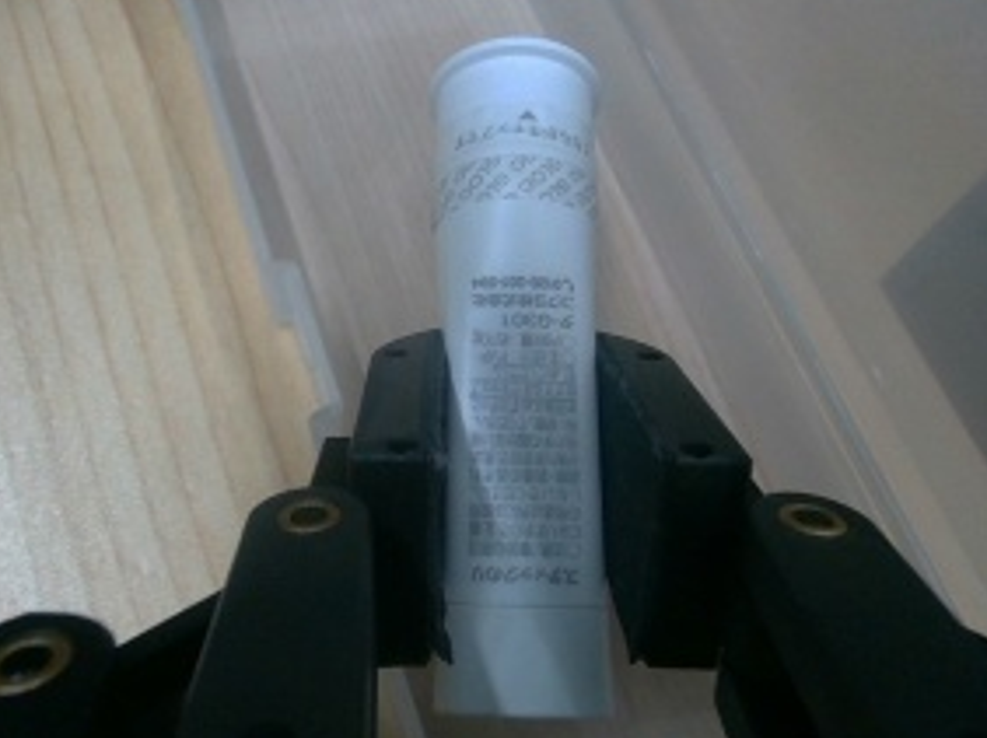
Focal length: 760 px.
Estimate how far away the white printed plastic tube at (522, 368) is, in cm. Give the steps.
Real span ≈ 8.5 cm
Opposite edges: (521, 40), (525, 715)
Span in pixels = sqrt((525 - 521)^2 + (715 - 40)^2) = 675 px
Depth = focal length * real span / span in pixels = 760 * 8.5 / 675 = 9.6 cm
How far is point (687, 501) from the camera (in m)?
0.074
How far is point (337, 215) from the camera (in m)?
0.131
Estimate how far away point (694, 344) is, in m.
0.132
